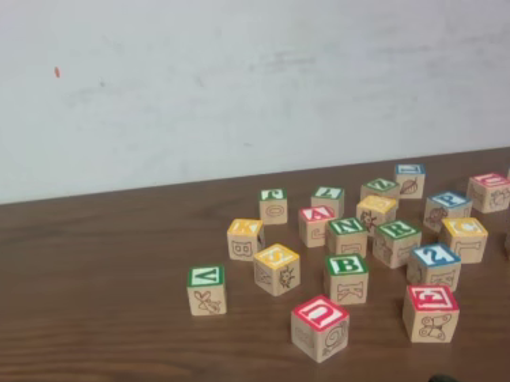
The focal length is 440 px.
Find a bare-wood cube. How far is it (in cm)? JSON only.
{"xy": [431, 307], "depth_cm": 30.5}
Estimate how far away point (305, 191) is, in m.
0.556
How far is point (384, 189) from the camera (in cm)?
46.8
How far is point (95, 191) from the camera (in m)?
0.633
